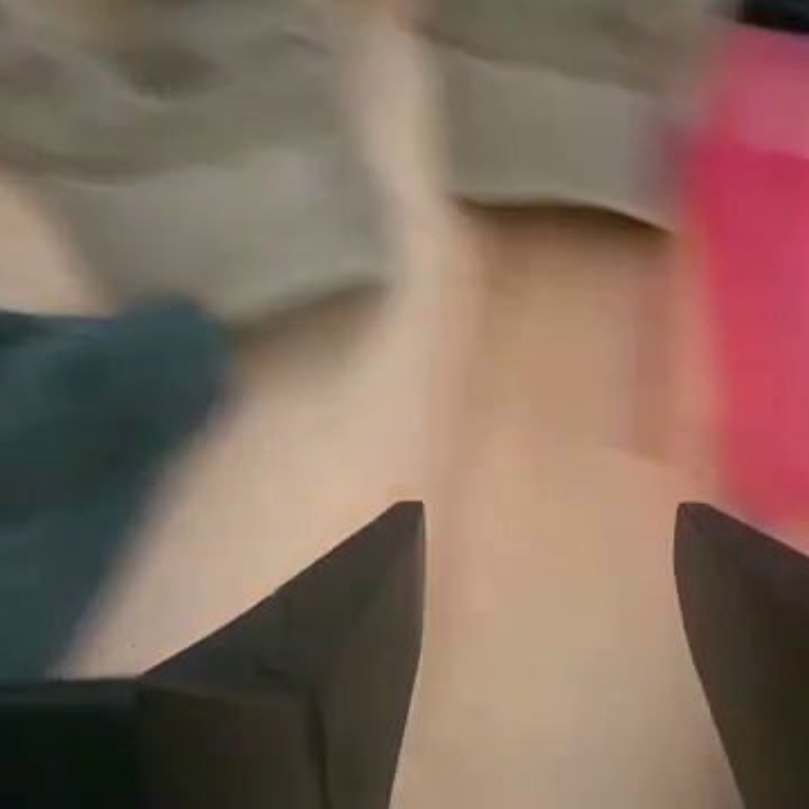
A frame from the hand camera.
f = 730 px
Input: Is more or less of the cloth seen at (167,122) found on the photo's left half than on its right half?
Output: more
Input: To shove the tan hat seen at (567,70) toward the middle of the image, which side of it do you press on, left or right?
Output: right
